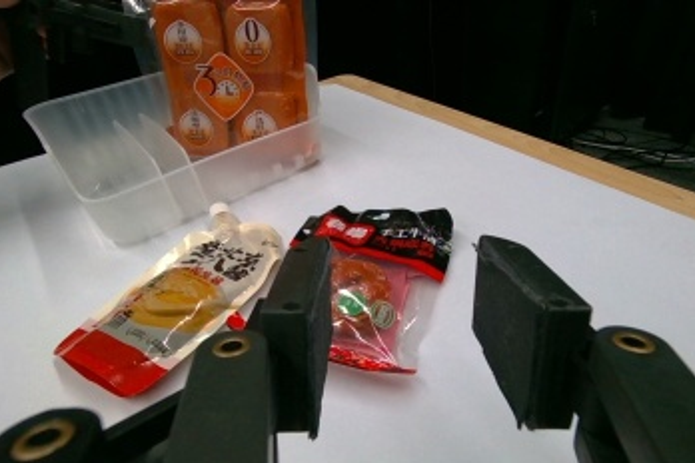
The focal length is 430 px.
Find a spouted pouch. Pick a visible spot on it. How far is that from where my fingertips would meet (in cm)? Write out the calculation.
Where the fingertips would meet: pixel (401, 273), depth ~ 11.2 cm
Spouted pouch: pixel (168, 300), depth ~ 27.6 cm
Forward = object depth - fingertip depth = 27.6 - 11.2 = 16.4 cm
Right of the fingertips ~ -13.5 cm
Down from the fingertips ~ 3.0 cm
Total distance = sqrt(forward**2 + right**2 + down**2) = sqrt(16.4**2 + (-13.5)**2 + 3.0**2) = 21.5 cm
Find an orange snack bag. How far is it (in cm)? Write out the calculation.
Location: (234, 74)
Edge pixels: (167, 80), (306, 69)
Apparent size = sqrt((306 - 167)**2 + (80 - 69)**2) = 139 px
Physical size ~ 13.8 cm
Distance from the camera = focal length * physical size / apparent size = 430 * 13.8 / 139 = 42.7 cm
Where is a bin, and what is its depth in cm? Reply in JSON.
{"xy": [94, 150], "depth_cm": 42.3}
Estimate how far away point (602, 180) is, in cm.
40.3
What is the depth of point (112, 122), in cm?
42.2
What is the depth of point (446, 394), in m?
0.23
